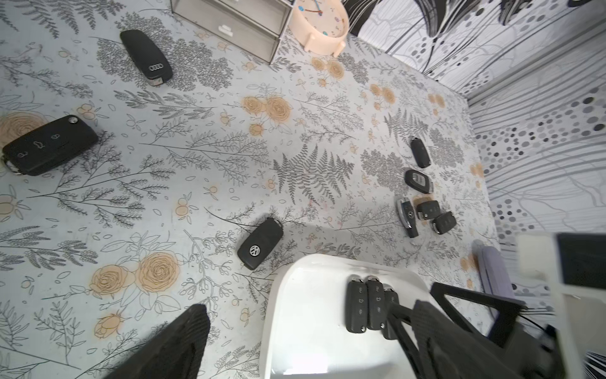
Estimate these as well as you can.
Find the distance between the spot at 433,269 and the camera. Use inches. Just the number.
Answer:
16.9
What's the depth to the spot at 79,153 in inches? Just the number.
Answer:
8.7
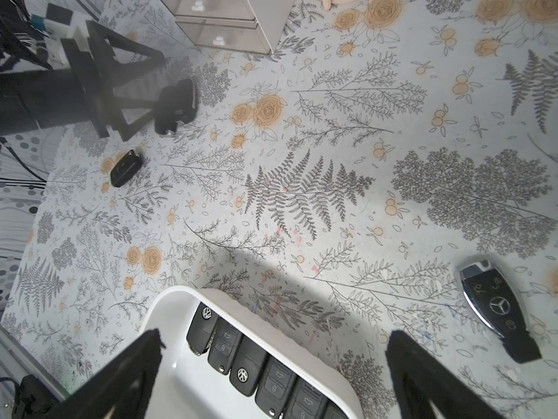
Find the distance between the spot at 261,215 and the camera. Use inches. Just the number.
Answer:
11.7
What's the depth to the spot at 210,93 in inches? Just the number.
Answer:
14.2
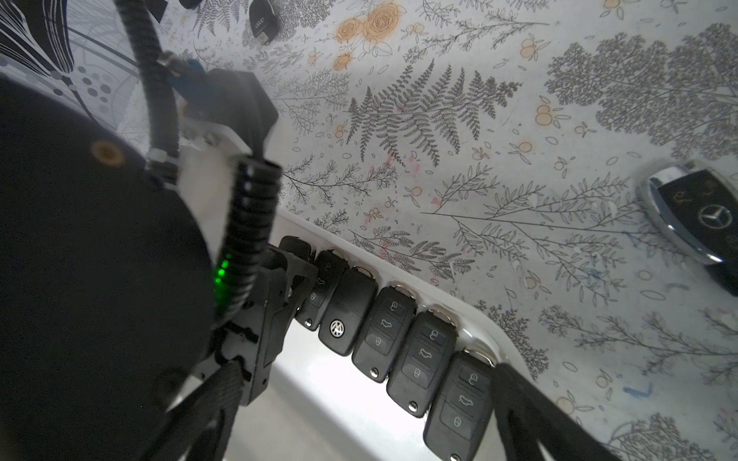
Find the distance between the spot at 446,176 and the camera. Use inches. Just the number.
Answer:
8.7
What's the depth to the spot at 214,427 in inches? Just the number.
Answer:
3.2
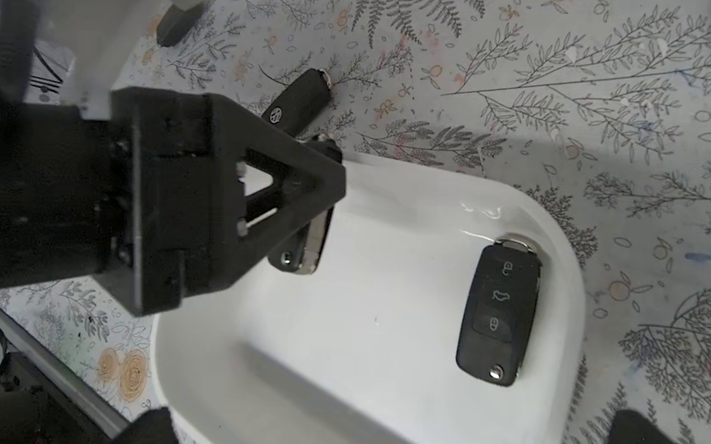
Find the distance between the spot at 429,35 and the camera. Use inches. Just the number.
Answer:
12.2
What's the depth to the spot at 165,52 in inches? Just the number.
Answer:
20.0
